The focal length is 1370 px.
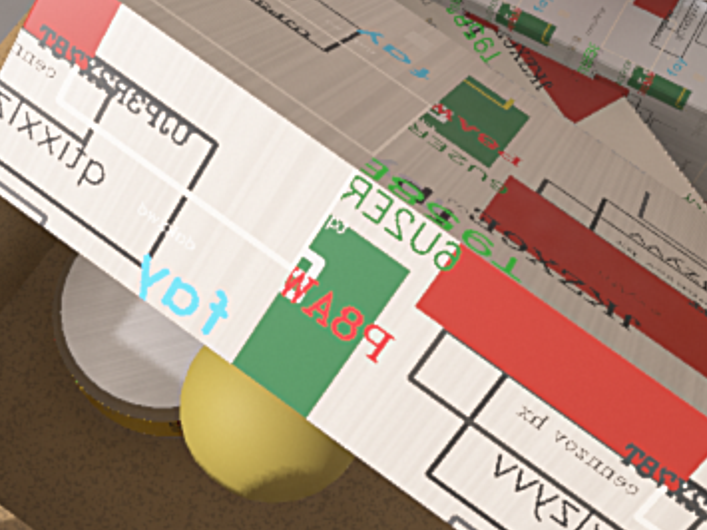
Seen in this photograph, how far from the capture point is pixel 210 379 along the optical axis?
43.9cm

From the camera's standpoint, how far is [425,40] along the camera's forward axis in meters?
0.443

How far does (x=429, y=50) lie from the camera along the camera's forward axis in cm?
43.6

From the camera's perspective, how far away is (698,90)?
47.3 centimetres

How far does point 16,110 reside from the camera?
1.114 ft

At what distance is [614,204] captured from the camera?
1.344ft

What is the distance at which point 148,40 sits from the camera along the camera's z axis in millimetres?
324
